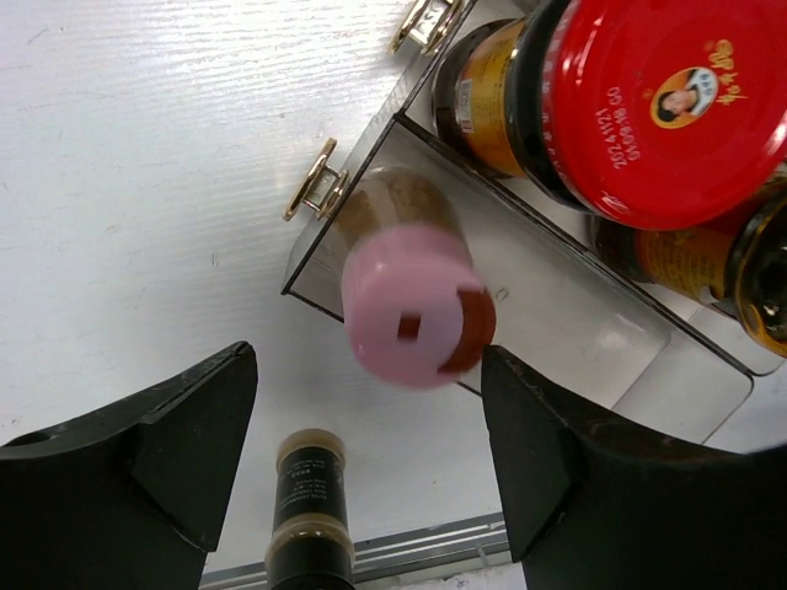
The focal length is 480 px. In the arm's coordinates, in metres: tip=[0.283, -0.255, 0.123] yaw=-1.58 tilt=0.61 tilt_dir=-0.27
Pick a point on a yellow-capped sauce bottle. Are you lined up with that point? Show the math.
Yellow-capped sauce bottle: at (726, 263)
Going straight down, the gripper lands at: (366, 353)
Offset right in the image ≈ 0.129 m
Offset up in the image ≈ 0.022 m
Image right, in the arm's axes = (cos(yaw), sin(yaw)) = (cos(-1.58), sin(-1.58)) = (-0.009, -1.000)
Image up, in the arm's axes = (-sin(yaw), cos(yaw)) = (1.000, -0.009)
Move = offset right × image right + offset up × image up = 0.129 × (-0.009, -1.000) + 0.022 × (1.000, -0.009) = (0.021, -0.129) m
Target = tip + move = (0.283, -0.255) + (0.021, -0.129) = (0.304, -0.384) m
Length of the move = √(0.021² + (-0.129)²) = 0.131 m
Lined up (within 0.02 m)? 0.131 ≥ 0.02, so no
